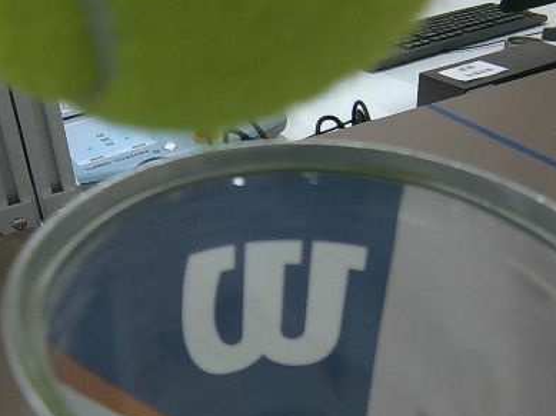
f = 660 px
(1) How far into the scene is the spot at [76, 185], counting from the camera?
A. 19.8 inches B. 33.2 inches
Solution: A
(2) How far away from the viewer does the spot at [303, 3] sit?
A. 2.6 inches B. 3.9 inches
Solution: A
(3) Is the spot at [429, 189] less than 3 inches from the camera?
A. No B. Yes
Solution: A
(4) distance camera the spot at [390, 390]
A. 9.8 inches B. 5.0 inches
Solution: B
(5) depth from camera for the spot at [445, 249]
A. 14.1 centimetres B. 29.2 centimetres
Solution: A
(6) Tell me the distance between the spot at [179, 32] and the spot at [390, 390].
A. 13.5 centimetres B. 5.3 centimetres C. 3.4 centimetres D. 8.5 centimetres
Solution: D
